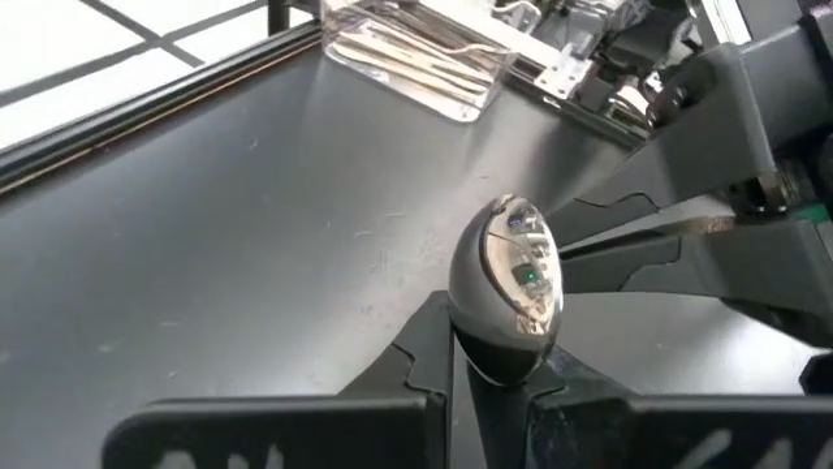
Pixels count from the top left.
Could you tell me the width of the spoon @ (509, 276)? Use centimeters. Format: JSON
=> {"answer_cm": 2}
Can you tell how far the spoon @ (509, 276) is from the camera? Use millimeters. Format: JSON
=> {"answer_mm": 72}
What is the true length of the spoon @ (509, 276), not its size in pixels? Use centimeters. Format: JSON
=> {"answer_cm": 3}
